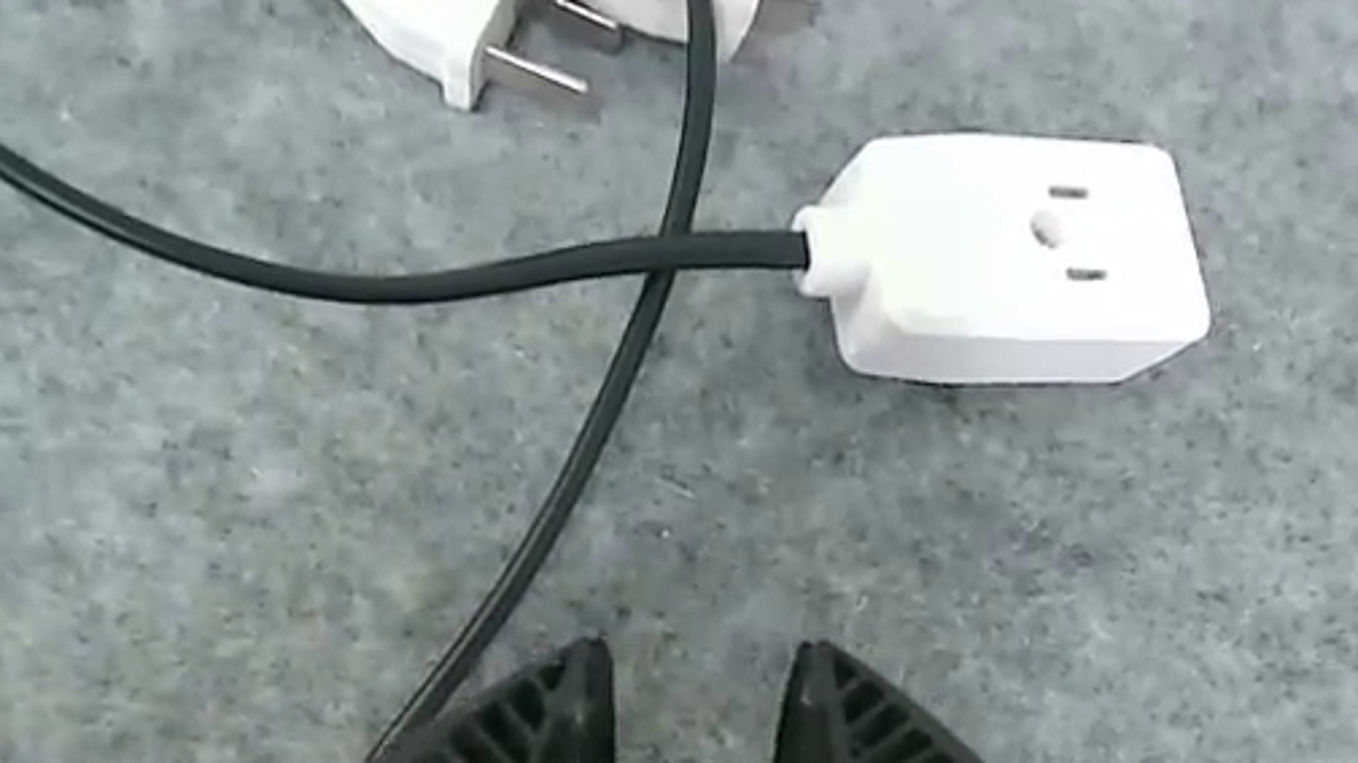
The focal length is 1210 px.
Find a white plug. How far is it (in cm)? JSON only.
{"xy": [974, 257], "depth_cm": 15.7}
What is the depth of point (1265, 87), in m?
0.205
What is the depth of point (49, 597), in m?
0.146
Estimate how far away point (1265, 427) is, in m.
0.188
